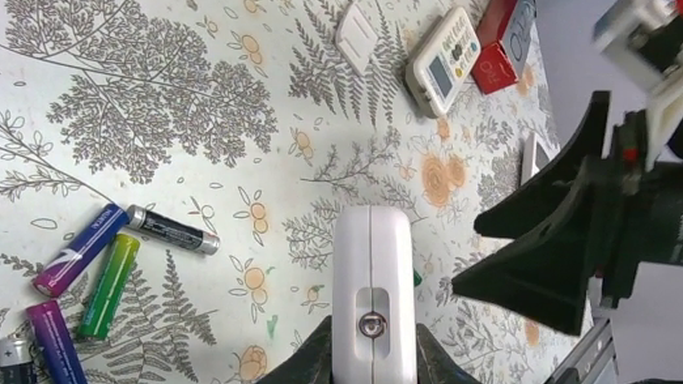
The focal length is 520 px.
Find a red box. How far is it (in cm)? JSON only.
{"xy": [504, 32], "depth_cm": 48.9}
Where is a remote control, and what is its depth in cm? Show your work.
Position in the image: (373, 302)
Endpoints: (332, 335), (415, 335)
Size in pixels = 415 − 332 = 83 px
Actual size ≈ 1.6 cm
Depth = focal length × actual size ÷ size in pixels = 520 × 1.6 ÷ 83 = 10.0 cm
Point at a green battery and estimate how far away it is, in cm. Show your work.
Position in the image: (97, 321)
Endpoints: (90, 337), (130, 237)
Size in pixels = √((130 − 90)² + (337 − 237)²) = 108 px
Actual size ≈ 4.3 cm
Depth = focal length × actual size ÷ size in pixels = 520 × 4.3 ÷ 108 = 20.7 cm
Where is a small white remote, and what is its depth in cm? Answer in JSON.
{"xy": [442, 62], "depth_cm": 42.1}
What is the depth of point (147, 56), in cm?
23.4
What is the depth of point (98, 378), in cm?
20.0
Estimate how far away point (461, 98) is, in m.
0.492
